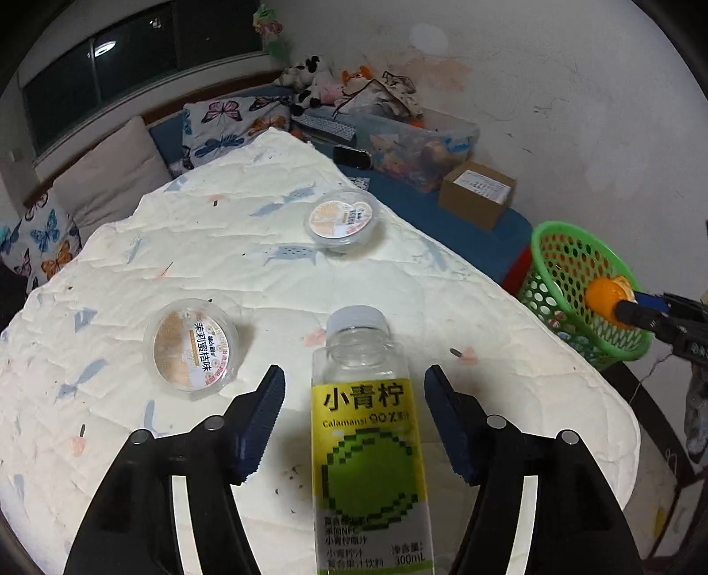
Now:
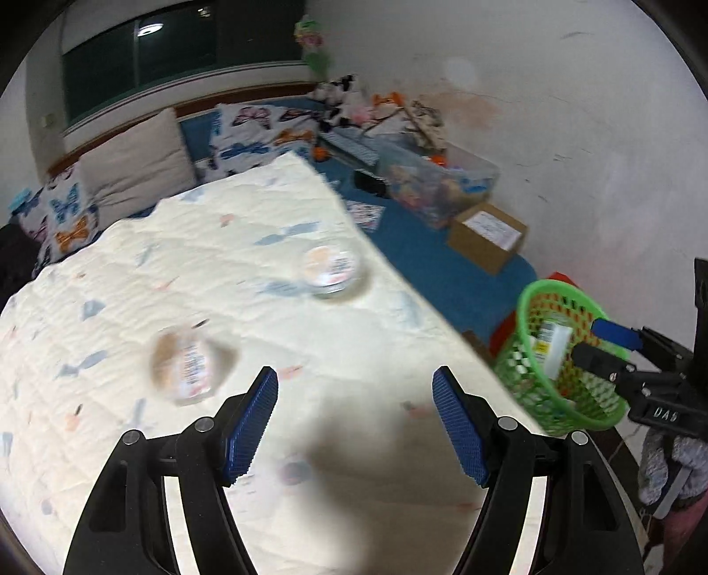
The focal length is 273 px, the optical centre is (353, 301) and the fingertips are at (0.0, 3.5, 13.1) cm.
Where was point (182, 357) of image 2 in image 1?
[192, 339]
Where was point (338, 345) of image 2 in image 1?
[366, 299]
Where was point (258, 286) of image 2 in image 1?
[265, 254]
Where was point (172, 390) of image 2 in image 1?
[184, 382]
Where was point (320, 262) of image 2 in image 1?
[330, 217]
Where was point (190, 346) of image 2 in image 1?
[199, 324]
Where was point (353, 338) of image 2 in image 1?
[379, 290]
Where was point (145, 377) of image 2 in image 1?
[150, 375]
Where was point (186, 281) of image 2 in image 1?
[183, 266]
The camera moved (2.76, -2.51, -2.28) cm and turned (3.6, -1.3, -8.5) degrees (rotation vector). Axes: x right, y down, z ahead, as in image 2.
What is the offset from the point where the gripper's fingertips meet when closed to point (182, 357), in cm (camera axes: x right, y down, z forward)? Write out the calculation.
In image 1: (192, 339)
Lens distortion: too large to triangulate
Depth ≈ 18.7 cm
Right of the camera ≈ -13.9 cm
Down from the camera ≈ 4.6 cm
From the fingertips = (right, down, depth) - fingertips = (-13.9, 4.6, 18.7) - (0.0, 3.5, 13.1) = (-13.9, 1.1, 5.6) cm
Would the fingertips close on that exact spot? no
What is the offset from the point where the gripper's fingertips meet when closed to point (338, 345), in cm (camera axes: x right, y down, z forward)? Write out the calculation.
In image 1: (366, 299)
Lens distortion: small
Corrected for the turn = (366, 299) rotated by (-3.6, 1.3, 8.5) degrees = (371, 319)
Parallax in x = 371 - 338 = 33 px
Pixels from centre = 371 - 353 = 18 px
Depth = (focal length * move right - pixels from centre * move ahead) / parallax = (273 * 2.76 - 18 * (-2.28)) / 33 = (753.48 - (-41.04)) / 33 = 794.52 / 33 = 24.1 cm
Right of the camera = (x - centre x) * depth / focal length = (338 - 353) * 24.1 / 273 = -1.3 cm
Down from the camera = (y - centre y) * depth / focal length = (345 - 301) * 24.1 / 273 = 3.9 cm
From the fingertips = (right, down, depth) - fingertips = (-1.3, 3.9, 24.1) - (0.0, 3.5, 13.1) = (-1.3, 0.4, 11.0) cm
Would the fingertips close on that exact spot? no
